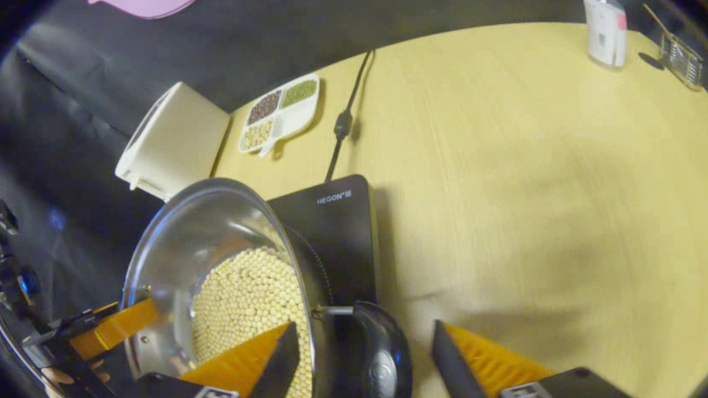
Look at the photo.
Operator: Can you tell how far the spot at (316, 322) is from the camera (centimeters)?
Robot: 12.8 centimeters
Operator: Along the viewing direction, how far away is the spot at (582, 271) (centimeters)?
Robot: 15.5 centimeters
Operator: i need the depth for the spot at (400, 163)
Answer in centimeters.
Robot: 29.0 centimeters
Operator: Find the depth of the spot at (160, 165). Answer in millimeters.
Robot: 370 millimeters
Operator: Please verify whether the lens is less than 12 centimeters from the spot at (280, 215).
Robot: no
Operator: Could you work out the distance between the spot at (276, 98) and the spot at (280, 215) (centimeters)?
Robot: 30.6 centimeters
